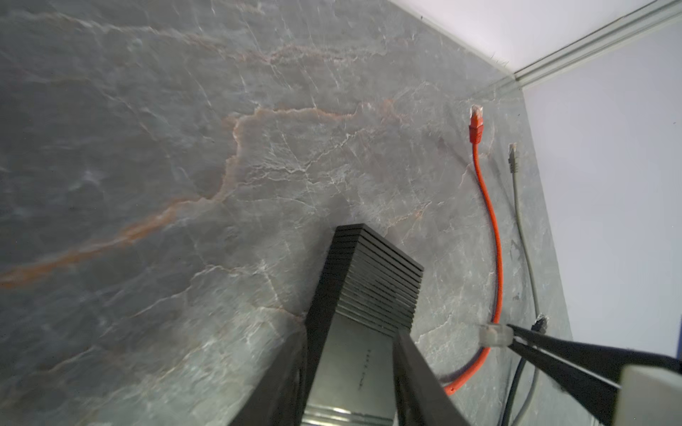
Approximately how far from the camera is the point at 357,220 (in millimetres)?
178

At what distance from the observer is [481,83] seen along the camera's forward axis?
368 mm

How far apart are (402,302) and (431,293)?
0.078 m

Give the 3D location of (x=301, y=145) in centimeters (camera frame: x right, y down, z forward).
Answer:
(-2.9, -3.9, 15.7)

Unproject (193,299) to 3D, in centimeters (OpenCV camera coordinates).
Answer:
(-7.0, 3.9, 11.1)

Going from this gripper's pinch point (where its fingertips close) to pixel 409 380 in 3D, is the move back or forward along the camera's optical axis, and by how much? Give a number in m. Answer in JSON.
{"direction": "back", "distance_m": 0.023}

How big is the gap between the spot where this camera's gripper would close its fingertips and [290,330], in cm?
5.4

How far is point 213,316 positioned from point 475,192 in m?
0.307

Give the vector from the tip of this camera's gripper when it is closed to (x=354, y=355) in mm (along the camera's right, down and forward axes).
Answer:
(6, 23, 35)

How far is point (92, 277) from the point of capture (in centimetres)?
9.2

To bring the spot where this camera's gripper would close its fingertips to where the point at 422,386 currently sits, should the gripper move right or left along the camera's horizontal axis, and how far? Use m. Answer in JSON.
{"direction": "right", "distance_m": 0.022}

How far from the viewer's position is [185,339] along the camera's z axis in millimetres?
107

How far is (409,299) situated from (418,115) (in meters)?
0.173

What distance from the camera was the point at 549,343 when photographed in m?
0.153

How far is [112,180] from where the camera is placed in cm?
10.0

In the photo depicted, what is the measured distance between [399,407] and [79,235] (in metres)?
0.133

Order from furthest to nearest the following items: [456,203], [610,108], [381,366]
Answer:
1. [610,108]
2. [456,203]
3. [381,366]

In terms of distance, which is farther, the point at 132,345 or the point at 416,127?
the point at 416,127

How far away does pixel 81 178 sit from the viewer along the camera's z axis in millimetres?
94

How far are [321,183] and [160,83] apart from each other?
0.315 feet

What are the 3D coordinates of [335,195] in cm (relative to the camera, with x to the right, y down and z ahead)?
(-0.6, -1.0, 17.0)

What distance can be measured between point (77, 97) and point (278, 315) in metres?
0.126

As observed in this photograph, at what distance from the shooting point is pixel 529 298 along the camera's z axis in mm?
373

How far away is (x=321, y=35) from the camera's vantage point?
0.182 metres

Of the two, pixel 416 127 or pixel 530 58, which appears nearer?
pixel 416 127

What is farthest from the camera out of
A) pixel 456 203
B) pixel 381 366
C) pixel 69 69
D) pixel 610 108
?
pixel 610 108

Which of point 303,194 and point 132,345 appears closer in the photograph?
point 132,345
